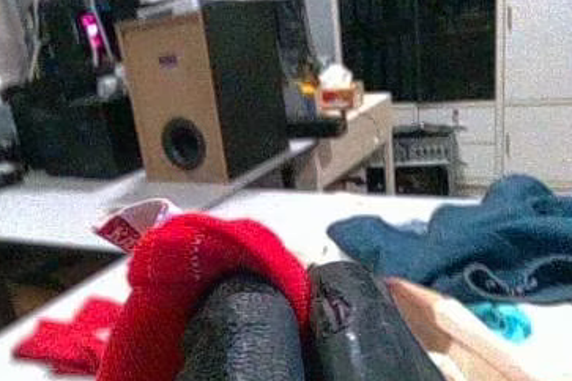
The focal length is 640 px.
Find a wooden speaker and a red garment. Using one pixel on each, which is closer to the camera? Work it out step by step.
Wooden speaker: at (205, 66), depth ≈ 121.8 cm
Red garment: at (71, 347), depth ≈ 71.9 cm
Depths: 71.9 < 121.8
Closer to the camera: red garment
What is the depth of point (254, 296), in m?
0.078
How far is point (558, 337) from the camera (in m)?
0.490
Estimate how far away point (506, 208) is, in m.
0.630
